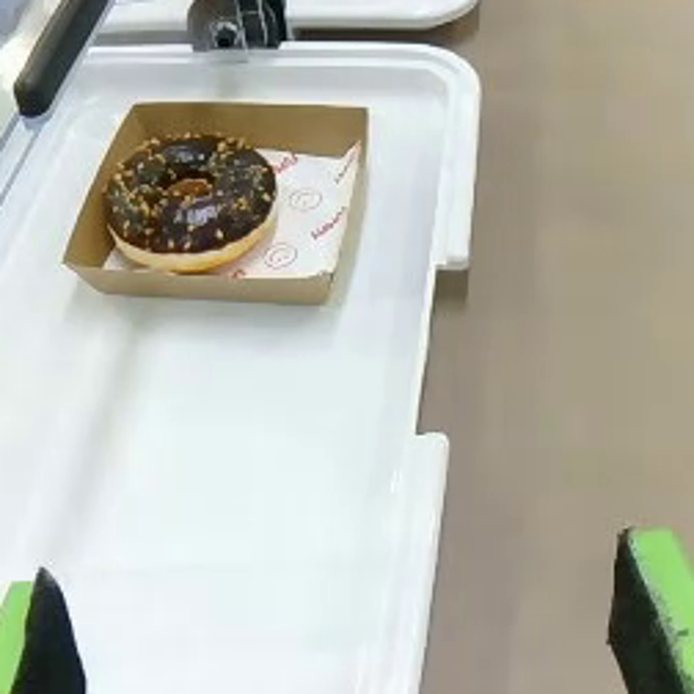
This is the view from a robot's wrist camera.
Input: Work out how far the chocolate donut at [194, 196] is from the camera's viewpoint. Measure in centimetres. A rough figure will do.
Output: 52 centimetres
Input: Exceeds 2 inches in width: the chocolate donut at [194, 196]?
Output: Yes
